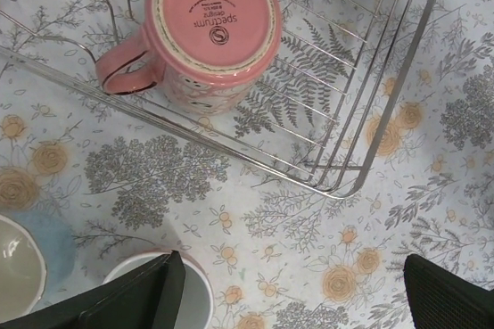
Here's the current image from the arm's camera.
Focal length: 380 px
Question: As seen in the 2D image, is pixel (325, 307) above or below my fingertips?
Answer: below

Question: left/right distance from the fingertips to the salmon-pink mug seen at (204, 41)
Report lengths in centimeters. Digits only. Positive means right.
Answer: -5.6

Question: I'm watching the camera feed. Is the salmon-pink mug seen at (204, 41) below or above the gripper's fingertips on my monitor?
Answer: above

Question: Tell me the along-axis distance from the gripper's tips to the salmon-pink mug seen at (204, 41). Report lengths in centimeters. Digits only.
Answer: 15.2

